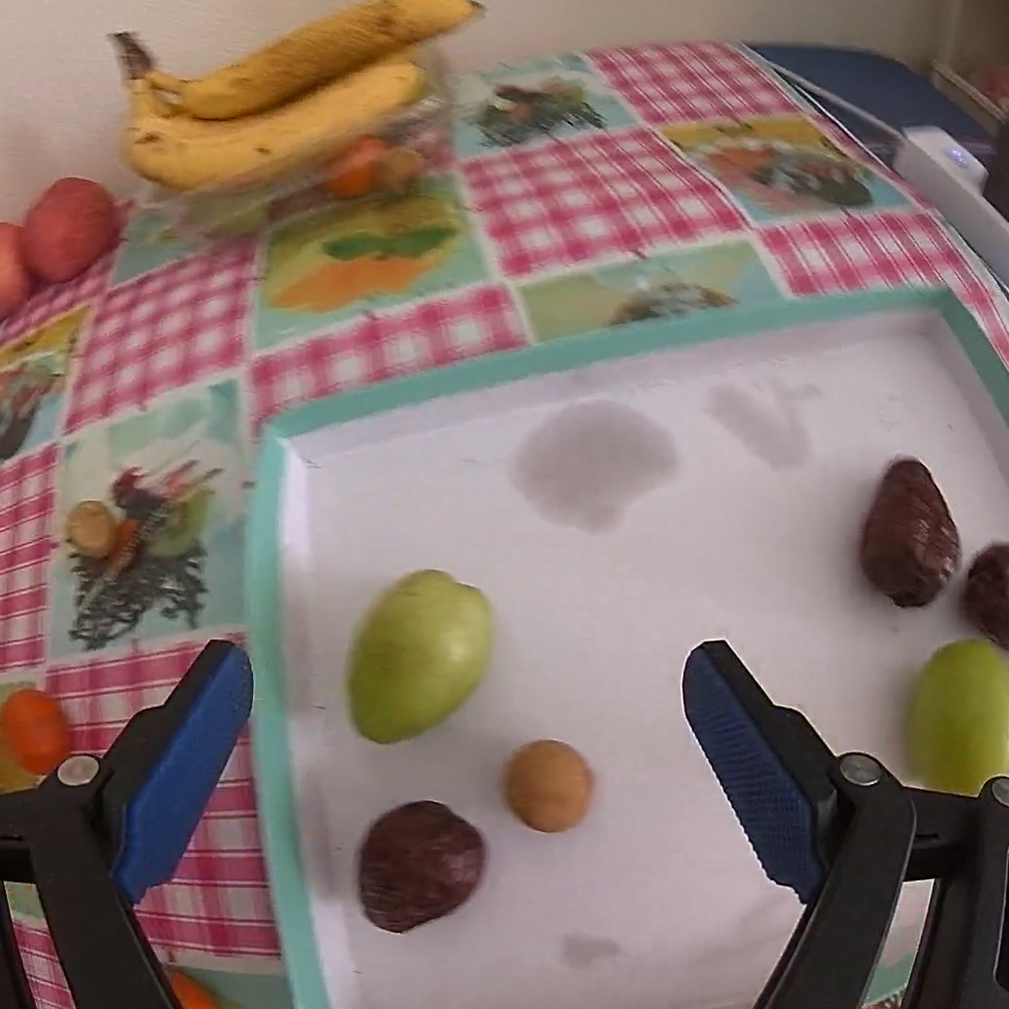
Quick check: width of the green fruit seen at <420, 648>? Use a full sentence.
The width across the green fruit seen at <420, 648> works out to 37 mm.

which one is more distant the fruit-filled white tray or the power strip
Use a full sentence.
Seen from the camera, of the fruit-filled white tray and the power strip the further one is the power strip.

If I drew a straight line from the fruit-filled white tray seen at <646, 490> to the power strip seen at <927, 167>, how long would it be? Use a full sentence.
The Euclidean distance from the fruit-filled white tray seen at <646, 490> to the power strip seen at <927, 167> measures 287 mm.

